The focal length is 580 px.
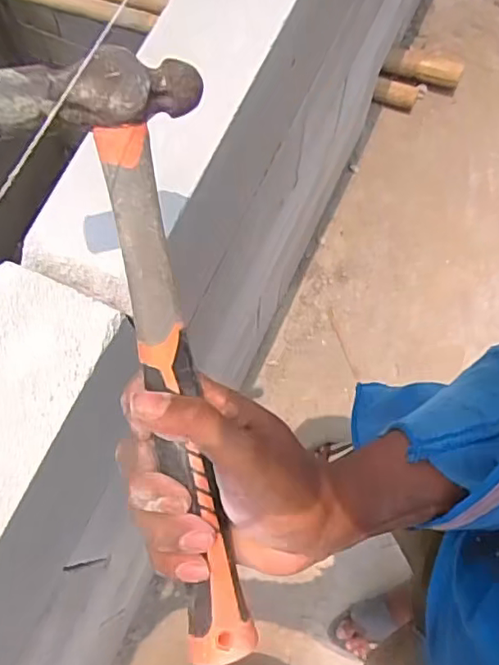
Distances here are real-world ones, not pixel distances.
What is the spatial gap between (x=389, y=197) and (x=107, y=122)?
143.2 cm

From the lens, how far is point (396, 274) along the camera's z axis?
5.047 ft

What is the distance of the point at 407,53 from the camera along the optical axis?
1687 mm

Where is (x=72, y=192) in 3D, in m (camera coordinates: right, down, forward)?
(-0.133, -0.105, 0.444)

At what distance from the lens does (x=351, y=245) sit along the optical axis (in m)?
1.58

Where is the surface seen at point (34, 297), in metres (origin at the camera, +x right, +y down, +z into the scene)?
(-0.152, -0.024, 0.415)

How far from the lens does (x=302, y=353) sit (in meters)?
1.47

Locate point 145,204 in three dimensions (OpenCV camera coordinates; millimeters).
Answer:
(-53, -66, 302)

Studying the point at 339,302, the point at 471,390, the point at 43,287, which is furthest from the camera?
the point at 339,302

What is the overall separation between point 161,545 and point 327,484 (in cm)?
9.1

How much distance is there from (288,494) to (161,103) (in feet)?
0.69

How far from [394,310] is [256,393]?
413 mm

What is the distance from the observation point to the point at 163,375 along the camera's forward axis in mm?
304

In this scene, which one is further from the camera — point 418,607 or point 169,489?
point 418,607

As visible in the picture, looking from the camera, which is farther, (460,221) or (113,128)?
(460,221)

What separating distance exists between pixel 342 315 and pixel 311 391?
0.22 meters

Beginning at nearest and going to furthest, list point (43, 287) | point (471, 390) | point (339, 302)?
1. point (471, 390)
2. point (43, 287)
3. point (339, 302)

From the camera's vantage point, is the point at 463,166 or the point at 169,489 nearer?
the point at 169,489

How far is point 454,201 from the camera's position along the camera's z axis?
1607 mm

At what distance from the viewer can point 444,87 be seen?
1718 millimetres

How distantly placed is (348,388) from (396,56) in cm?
97.1

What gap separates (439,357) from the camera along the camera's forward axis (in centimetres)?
147.0

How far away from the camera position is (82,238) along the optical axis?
0.44 metres
